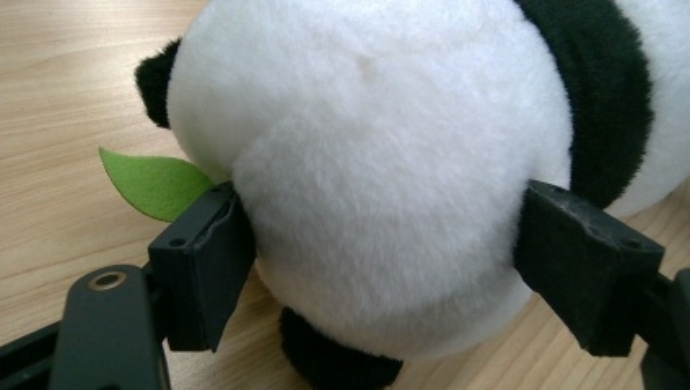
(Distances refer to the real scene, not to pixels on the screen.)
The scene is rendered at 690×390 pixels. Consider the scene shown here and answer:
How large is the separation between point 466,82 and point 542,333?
13.4 cm

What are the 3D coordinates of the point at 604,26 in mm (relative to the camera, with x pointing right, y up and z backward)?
(77, 50, -104)

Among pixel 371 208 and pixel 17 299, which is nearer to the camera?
pixel 371 208

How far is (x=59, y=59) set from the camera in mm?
196

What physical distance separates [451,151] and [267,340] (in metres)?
0.096

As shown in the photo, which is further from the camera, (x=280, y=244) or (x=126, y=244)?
(x=126, y=244)

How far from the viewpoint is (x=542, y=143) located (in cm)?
8.8

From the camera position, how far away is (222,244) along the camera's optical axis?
75mm

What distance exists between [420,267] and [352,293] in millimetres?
18

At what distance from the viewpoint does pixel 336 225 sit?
0.085m

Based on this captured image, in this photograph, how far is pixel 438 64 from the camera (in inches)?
3.38

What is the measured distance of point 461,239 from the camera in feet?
0.275

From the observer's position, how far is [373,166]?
0.269 ft

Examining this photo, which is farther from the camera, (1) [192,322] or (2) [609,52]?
(2) [609,52]

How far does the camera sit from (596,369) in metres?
0.158

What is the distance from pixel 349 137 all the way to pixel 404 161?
0.046ft

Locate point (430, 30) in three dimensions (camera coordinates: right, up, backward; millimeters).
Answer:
(21, 41, -87)
